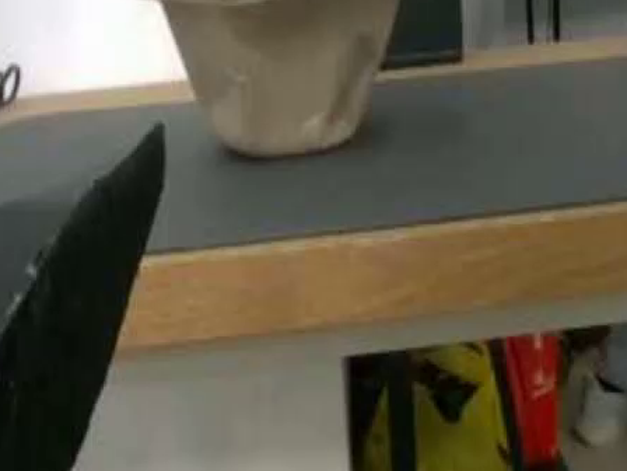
Input: What is the depth value of the spot at <622, 149>? Answer in a sentence.
Output: The camera is 28.0 centimetres from the spot at <622, 149>.
Input: How far is the spot at <405, 215> from me, looking through this camera? Tell me briefly.
Output: 23.9 centimetres, roughly.
Input: Is the spot at <616, 268> nearer to the camera than the spot at <27, 135>, or the other way round? Answer in a sentence.
Output: That's the spot at <616, 268>.
Input: How far is the spot at <367, 121> from where the picture was taken? Answer in a sentence.
Output: It's 41.2 centimetres away.
Input: Which of these two is further from the camera: the spot at <623, 192>, the spot at <312, 62>? Answer in a sentence.
Output: The spot at <312, 62> is further away.
Input: what is distance between the spot at <27, 135> and the spot at <312, 62>
Tell me briefly.
Output: Just about 29.3 centimetres.
